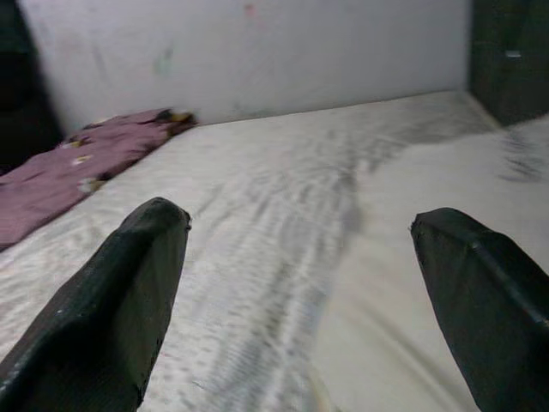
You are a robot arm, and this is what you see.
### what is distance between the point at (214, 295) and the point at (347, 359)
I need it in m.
roughly 0.308 m

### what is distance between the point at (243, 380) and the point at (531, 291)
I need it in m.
roughly 0.375 m

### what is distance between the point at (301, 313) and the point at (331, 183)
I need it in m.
roughly 0.372 m

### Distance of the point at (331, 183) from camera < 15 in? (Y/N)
N

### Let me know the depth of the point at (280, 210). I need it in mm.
roughly 698 mm

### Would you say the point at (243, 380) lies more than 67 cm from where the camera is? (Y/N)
N

